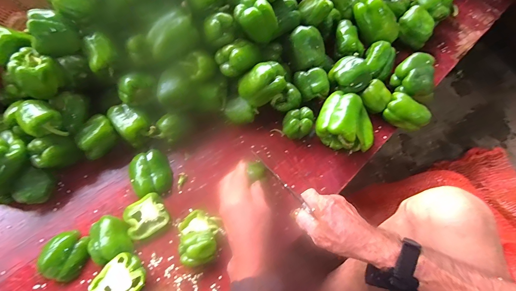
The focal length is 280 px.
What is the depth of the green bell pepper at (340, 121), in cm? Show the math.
Edges: (340, 90), (340, 149)
Real span ≈ 12.6 cm
Span in the image = 149 - 90 = 59 px
Distance from the camera = focal length * real span / span in the image = 280 * 12.6 / 59 = 59.8 cm
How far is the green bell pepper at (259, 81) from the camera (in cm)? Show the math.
Edges: (241, 97), (282, 66)
Real span ≈ 10.3 cm
Span in the image = sqrt((282 - 241)^2 + (97 - 66)^2) = 51 px
Distance from the camera = focal length * real span / span in the image = 280 * 10.3 / 51 = 56.5 cm
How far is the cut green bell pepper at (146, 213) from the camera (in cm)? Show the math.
Edges: (127, 233), (167, 209)
Real span ≈ 8.6 cm
Span in the image = sqrt((167 - 127)^2 + (233 - 209)^2) = 47 px
Distance from the camera = focal length * real span / span in the image = 280 * 8.6 / 47 = 51.2 cm
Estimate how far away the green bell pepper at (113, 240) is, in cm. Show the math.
Edges: (87, 248), (128, 229)
Real span ≈ 8.1 cm
Span in the image = sqrt((128 - 87)^2 + (248 - 229)^2) = 45 px
Distance from the camera = focal length * real span / span in the image = 280 * 8.1 / 45 = 50.4 cm
